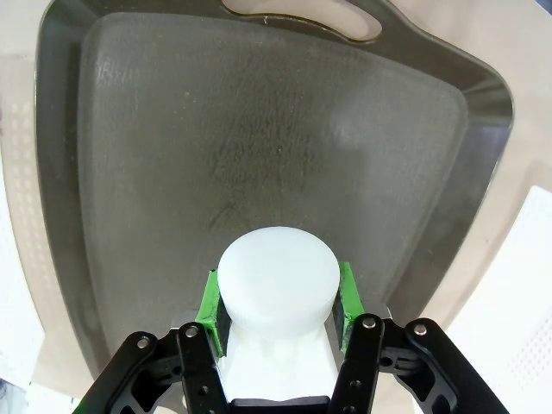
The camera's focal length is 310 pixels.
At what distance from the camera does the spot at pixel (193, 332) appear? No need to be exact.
around 10 cm

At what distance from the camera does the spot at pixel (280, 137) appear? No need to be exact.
around 18 cm

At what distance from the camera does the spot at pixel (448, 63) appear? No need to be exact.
around 14 cm

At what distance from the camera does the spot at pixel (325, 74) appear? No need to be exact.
around 16 cm

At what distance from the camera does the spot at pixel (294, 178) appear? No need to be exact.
around 20 cm

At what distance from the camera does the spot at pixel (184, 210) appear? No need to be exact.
around 20 cm

